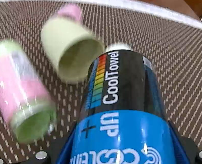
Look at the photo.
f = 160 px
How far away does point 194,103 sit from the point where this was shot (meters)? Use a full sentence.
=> Relative to the camera, point 194,103 sits at a depth of 0.269m.
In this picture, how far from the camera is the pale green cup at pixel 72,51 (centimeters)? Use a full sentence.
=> Along the camera's viewing axis, the pale green cup at pixel 72,51 is 25.1cm out.
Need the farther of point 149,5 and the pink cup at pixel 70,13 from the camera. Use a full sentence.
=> When point 149,5 and the pink cup at pixel 70,13 are compared by camera distance, the farther is point 149,5.
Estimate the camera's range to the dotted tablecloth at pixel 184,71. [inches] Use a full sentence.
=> The dotted tablecloth at pixel 184,71 is at a depth of 12.6in.
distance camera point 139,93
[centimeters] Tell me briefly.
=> Point 139,93 appears at a camera distance of 9.5cm.
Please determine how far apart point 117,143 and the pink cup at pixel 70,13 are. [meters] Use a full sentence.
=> Taking depth into account, point 117,143 and the pink cup at pixel 70,13 are 0.271m apart.
